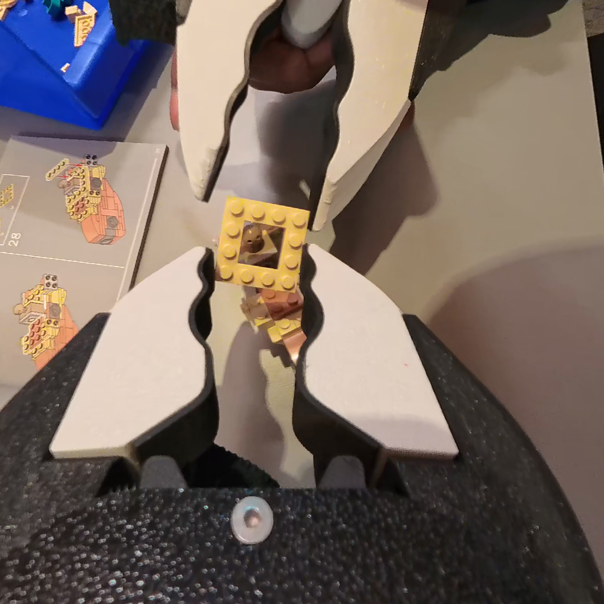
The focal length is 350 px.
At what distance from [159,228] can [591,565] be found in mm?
230

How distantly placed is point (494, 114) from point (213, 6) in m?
0.207

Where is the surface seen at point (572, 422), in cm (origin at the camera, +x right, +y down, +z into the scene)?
(13.1, 5.8, 20.1)

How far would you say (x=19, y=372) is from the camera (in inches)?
7.68

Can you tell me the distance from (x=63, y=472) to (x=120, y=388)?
17mm

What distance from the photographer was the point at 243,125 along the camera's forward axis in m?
0.240

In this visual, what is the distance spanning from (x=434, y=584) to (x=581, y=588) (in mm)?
21

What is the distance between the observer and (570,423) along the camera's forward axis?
0.660 ft

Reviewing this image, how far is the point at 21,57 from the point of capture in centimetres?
16.6

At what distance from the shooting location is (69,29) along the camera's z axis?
25.8cm

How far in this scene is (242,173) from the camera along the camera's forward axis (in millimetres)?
232

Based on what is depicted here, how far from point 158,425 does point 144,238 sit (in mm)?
186

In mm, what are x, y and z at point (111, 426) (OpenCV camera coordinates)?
(-36, 23, 62)

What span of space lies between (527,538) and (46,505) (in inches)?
2.81

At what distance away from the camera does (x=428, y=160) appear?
235 millimetres

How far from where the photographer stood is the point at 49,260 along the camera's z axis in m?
0.212

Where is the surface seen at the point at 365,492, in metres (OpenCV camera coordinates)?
(0.009, 0.028, 0.056)

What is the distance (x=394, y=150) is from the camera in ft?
0.775
